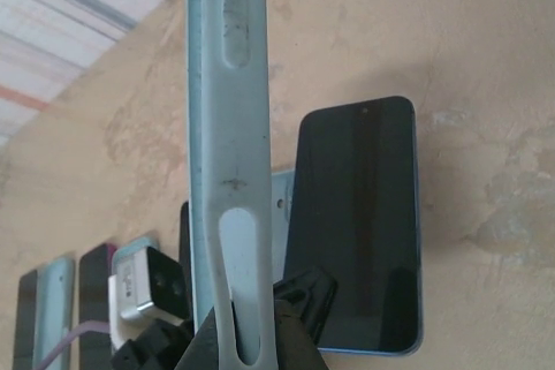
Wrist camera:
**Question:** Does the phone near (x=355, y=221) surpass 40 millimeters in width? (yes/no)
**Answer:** Yes.

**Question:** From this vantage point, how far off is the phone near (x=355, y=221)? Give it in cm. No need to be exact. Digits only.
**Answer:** 24

